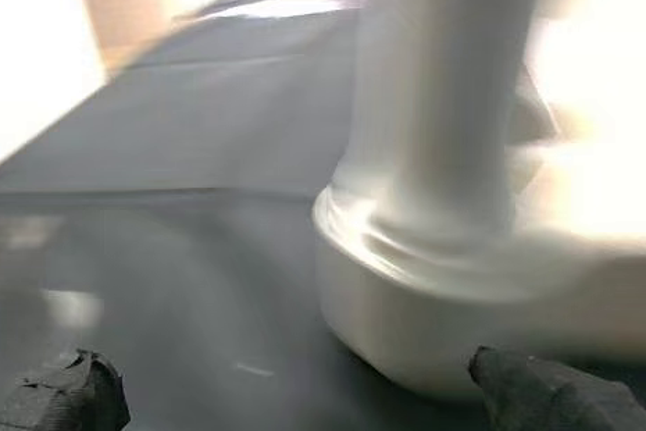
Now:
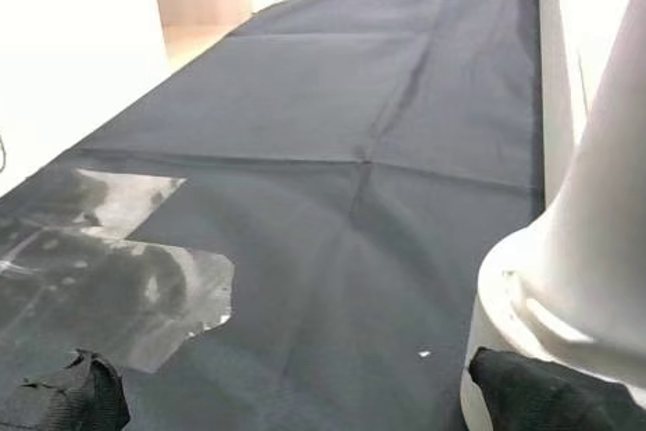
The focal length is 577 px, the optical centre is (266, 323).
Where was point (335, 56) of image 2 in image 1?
[216, 84]
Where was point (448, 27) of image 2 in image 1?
[320, 48]
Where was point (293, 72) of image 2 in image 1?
[176, 103]
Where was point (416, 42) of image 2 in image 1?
[290, 65]
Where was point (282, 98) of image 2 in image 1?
[163, 129]
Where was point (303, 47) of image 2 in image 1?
[188, 78]
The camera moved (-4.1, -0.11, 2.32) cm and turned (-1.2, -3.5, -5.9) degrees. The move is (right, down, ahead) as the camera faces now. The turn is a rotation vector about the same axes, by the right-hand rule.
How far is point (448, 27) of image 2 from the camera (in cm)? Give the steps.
Match in image 1: (320, 48)
Lens distortion: small
With the camera's turn undone = (320, 48) rotated by (1.2, 3.5, 5.9) degrees = (386, 39)
Shift in x = 386 − 448 = -62 px
Pixels from centre = 386 − 266 = 120 px
Depth = (focal length × move right − pixels from centre × move ahead) ÷ shift = (577 × (-4.1) − 120 × 2.32) ÷ (-62) = (-2365.7 − 278.4) ÷ (-62) = -2644.1 ÷ (-62) = 42.6 cm
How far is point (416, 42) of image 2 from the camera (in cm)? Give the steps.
Match in image 1: (290, 65)
Lens distortion: small
With the camera's turn undone = (290, 65) rotated by (1.2, 3.5, 5.9) degrees = (353, 55)
Shift in x = 353 − 416 = -63 px
Pixels from centre = 353 − 266 = 87 px
Depth = (focal length × move right − pixels from centre × move ahead) ÷ shift = (577 × (-4.1) − 87 × 2.32) ÷ (-63) = (-2365.7 − 201.84) ÷ (-63) = -2567.54 ÷ (-63) = 40.8 cm
